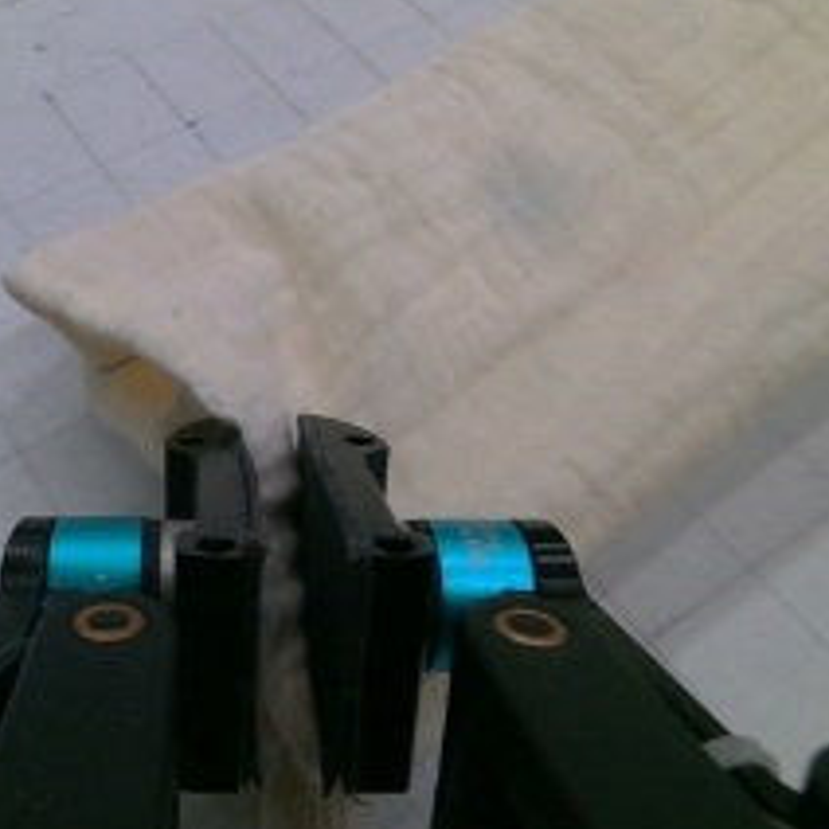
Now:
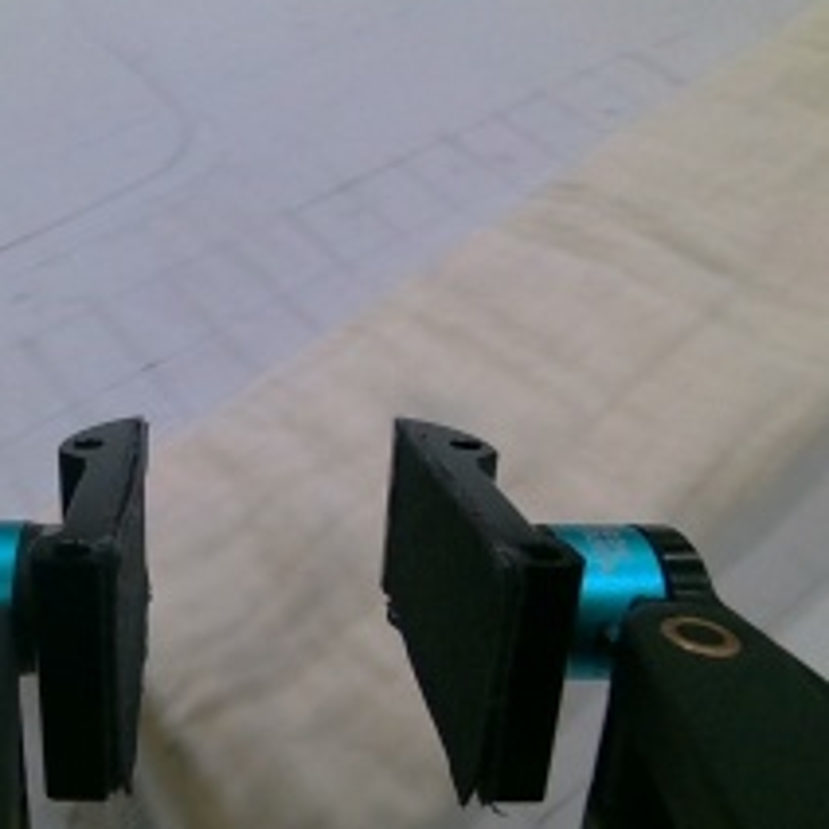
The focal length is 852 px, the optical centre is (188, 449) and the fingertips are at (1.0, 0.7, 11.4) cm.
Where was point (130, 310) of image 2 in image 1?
[170, 63]
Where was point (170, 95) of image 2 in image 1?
out of view
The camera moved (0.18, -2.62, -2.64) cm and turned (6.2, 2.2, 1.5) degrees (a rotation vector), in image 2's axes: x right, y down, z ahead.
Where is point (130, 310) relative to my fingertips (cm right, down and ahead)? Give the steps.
Match in image 1: (170, 63)
Lens distortion: small
Without the rotation = (170, 63) rotated by (-6.2, -2.2, -1.5) degrees = (130, 170)
Shift in y = 170 - 310 = -140 px
Pixels from centre = 170 - 449 = -279 px
Depth = (focal length · move down - pixels from centre · move ahead) / shift = (852 · (-2.62) - (-279) · (-2.64)) / (-140) = (-2232.24 - 736.56) / (-140) = -2968.8 / (-140) = 21.2 cm
Right of the camera = (x - centre x) · depth / focal length = (130 - 188) · 21.2 / 852 = -1.4 cm
Down from the camera = (y - centre y) · depth / focal length = (310 - 449) · 21.2 / 852 = -3.5 cm
From the fingertips = (right, down, depth) - fingertips = (-1.4, -3.5, 21.2) - (1.0, 0.7, 11.4) = (-2.4, -4.2, 9.8) cm
Between the fingers? no
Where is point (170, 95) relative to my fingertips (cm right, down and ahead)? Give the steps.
Match in image 1: out of view, so can't triangulate
Depth ≈ 26.0 cm
Right of the camera = (x - centre x) · depth / focal length = (170 - 188) · 26.0 / 852 = -0.5 cm
Down from the camera = (y - centre y) · depth / focal length = (95 - 449) · 26.0 / 852 = -10.8 cm
From the fingertips = (right, down, depth) - fingertips = (-0.5, -10.8, 26.0) - (1.0, 0.7, 11.4) = (-1.5, -11.5, 14.6) cm
Between the fingers? no
